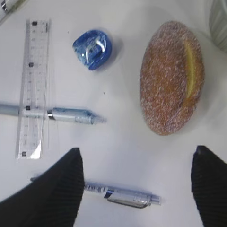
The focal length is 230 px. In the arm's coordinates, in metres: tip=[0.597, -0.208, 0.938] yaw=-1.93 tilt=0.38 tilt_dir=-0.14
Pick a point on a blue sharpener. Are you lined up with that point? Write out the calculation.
Blue sharpener: at (93, 49)
Where the gripper would land: (143, 122)
Offset right in the image ≈ -0.056 m
Offset up in the image ≈ 0.078 m
Image right, in the arm's axes = (cos(yaw), sin(yaw)) = (cos(-1.93), sin(-1.93)) = (-0.352, -0.936)
Image up, in the arm's axes = (-sin(yaw), cos(yaw)) = (0.936, -0.352)
Move = offset right × image right + offset up × image up = -0.056 × (-0.352, -0.936) + 0.078 × (0.936, -0.352) = (0.093, 0.025) m
Target = tip + move = (0.597, -0.208) + (0.093, 0.025) = (0.690, -0.183) m
Distance to move = √(0.093² + 0.025²) = 0.096 m
Lined up (within 0.02 m)? 0.096 ≥ 0.02, so no
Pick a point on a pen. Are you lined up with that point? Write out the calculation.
Pen: at (48, 114)
Where the gripper would land: (143, 122)
Offset right in the image ≈ -0.111 m
Offset up in the image ≈ 0.005 m
Image right, in the arm's axes = (cos(yaw), sin(yaw)) = (cos(-1.93), sin(-1.93)) = (-0.352, -0.936)
Image up, in the arm's axes = (-sin(yaw), cos(yaw)) = (0.936, -0.352)
Move = offset right × image right + offset up × image up = -0.111 × (-0.352, -0.936) + 0.005 × (0.936, -0.352) = (0.044, 0.102) m
Target = tip + move = (0.597, -0.208) + (0.044, 0.102) = (0.641, -0.106) m
Distance to move = √(0.044² + 0.102²) = 0.111 m
Lined up (within 0.02 m)? 0.111 ≥ 0.02, so no
